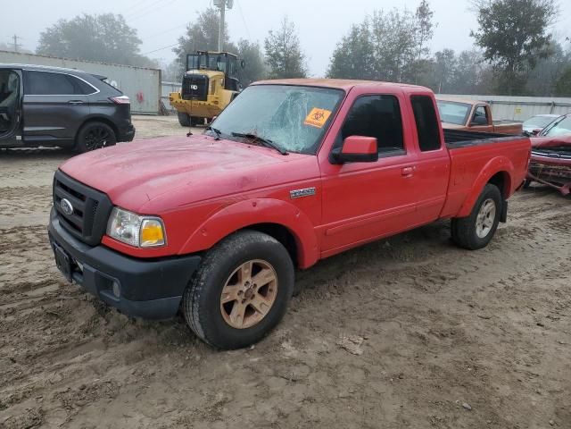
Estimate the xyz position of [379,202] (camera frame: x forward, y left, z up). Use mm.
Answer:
(4113, -818, 105)

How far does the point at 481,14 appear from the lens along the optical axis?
34.7 m

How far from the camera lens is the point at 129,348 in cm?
328

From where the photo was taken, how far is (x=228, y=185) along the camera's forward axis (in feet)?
10.0

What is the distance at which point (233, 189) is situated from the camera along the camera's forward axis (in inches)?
121

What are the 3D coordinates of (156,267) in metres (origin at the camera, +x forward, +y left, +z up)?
(2.80, 0.76, -0.31)

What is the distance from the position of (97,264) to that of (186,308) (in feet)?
2.02

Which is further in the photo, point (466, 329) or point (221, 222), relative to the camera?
point (466, 329)

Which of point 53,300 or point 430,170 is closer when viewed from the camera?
point 53,300

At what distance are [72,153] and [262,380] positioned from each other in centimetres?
931

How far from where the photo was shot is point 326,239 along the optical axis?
378 cm

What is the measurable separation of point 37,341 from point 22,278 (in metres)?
1.11

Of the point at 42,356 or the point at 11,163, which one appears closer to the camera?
the point at 42,356

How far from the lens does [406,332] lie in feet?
12.1

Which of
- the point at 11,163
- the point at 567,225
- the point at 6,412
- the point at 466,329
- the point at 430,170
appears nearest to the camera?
the point at 6,412

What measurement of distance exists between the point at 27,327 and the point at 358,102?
10.1 ft

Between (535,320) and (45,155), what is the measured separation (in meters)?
9.76

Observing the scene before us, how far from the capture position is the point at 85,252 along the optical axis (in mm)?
2971

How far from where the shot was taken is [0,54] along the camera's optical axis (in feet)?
68.0

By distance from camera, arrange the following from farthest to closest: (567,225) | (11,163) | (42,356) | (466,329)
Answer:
1. (11,163)
2. (567,225)
3. (466,329)
4. (42,356)

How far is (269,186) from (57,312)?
1940 mm

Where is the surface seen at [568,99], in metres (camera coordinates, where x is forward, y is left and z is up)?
(25.56, -15.29, 6.19)

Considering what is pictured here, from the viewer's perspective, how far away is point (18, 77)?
893 cm
